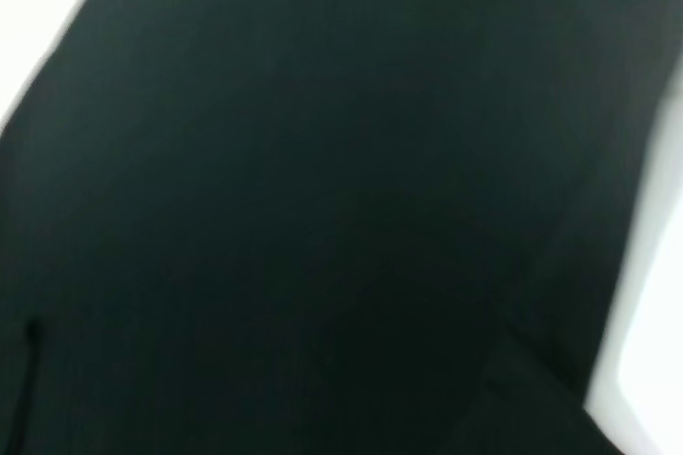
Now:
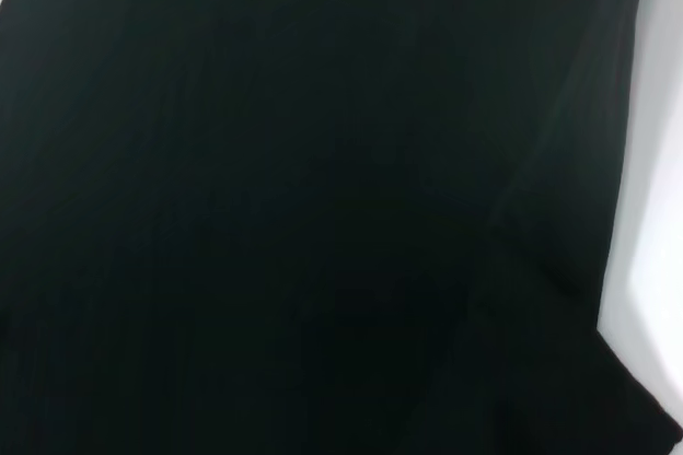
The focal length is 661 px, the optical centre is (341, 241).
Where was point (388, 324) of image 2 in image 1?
[404, 386]
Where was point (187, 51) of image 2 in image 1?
[243, 98]
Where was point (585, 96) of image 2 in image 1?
[601, 204]
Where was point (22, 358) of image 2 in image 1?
[66, 366]
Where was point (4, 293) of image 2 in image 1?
[53, 302]
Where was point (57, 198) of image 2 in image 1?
[110, 219]
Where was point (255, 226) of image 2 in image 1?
[292, 276]
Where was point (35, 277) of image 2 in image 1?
[83, 291]
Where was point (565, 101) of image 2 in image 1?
[583, 205]
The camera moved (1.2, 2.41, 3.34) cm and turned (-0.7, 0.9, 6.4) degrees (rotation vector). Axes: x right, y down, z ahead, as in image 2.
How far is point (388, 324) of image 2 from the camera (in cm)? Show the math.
Same point in image 1: (404, 386)
Lens distortion: small
Corrected for the turn = (404, 386) rotated by (0.7, -0.9, -6.4) degrees = (409, 370)
Parallax in y = 370 - 324 = 46 px
Pixels from centre = 370 - 241 = 129 px
Depth = (focal length * move down - pixels from centre * move ahead) / parallax = (661 * 2.41 - 129 * 3.34) / 46 = (1593.01 - 430.86) / 46 = 1162.15 / 46 = 25.3 cm
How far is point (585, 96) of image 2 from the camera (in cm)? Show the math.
Same point in image 1: (601, 204)
Lens distortion: small
Corrected for the turn = (601, 204) rotated by (0.7, -0.9, -6.4) degrees = (583, 168)
Parallax in y = 168 - 96 = 72 px
Pixels from centre = 168 - 241 = -73 px
Depth = (focal length * move down - pixels from centre * move ahead) / parallax = (661 * 2.41 - (-73) * 3.34) / 72 = (1593.01 - (-243.82)) / 72 = 1836.83 / 72 = 25.5 cm
